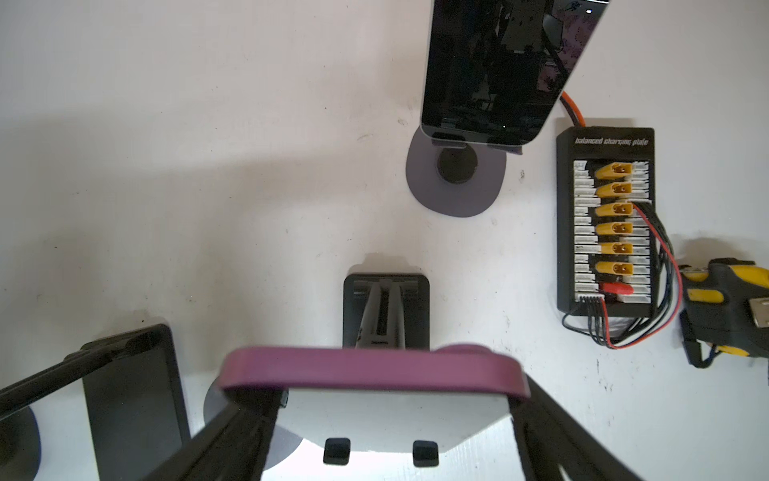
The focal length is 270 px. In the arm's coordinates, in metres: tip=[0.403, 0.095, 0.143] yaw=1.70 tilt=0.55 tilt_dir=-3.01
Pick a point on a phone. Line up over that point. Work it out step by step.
Phone: at (375, 371)
Spot straight below the gripper: (391, 312)
Gap right in the picture ≈ -0.004 m
Gap up in the picture ≈ 0.020 m (measured in the arm's xy plane; from this camera angle, the point appears below the landing spot)
Picture right, in the arm's axes = (cos(yaw), sin(yaw)) = (cos(1.70), sin(1.70)) = (-0.129, 0.992)
Picture up, in the arm's axes = (-sin(yaw), cos(yaw)) = (-0.992, -0.129)
Move = gap right * picture right + gap up * picture up = -0.004 * (-0.129, 0.992) + 0.020 * (-0.992, -0.129) = (-0.019, -0.007) m
New position = tip + move = (0.403, 0.095) + (-0.019, -0.007) = (0.384, 0.088) m
Distance to move = sqrt((-0.019)^2 + (-0.007)^2) = 0.02025 m
Lined up to begin with (within 0.02 m)? 0.02025 >= 0.02, so no
